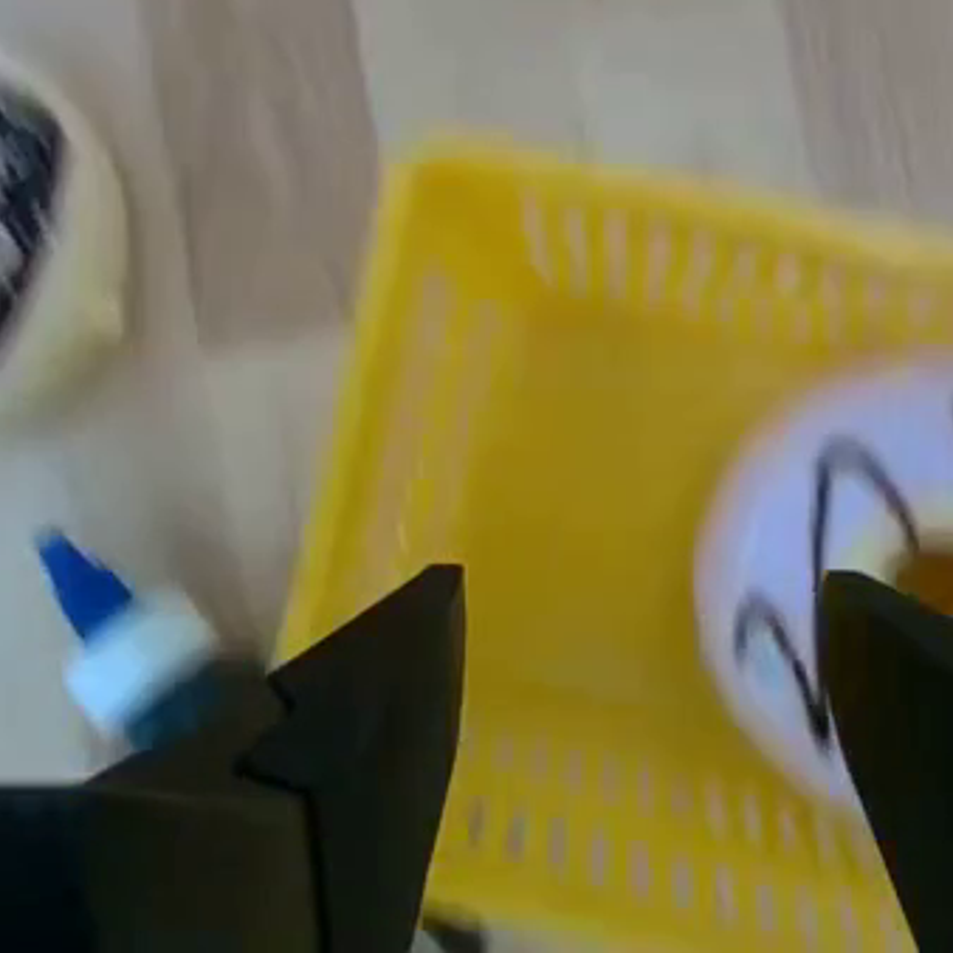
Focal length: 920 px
[INFO] fingertips to the yellow basket at 500,446 along approach axis: 3.2 inches
[INFO] the yellow basket at 500,446 left/right from fingers: 0.9 inches left
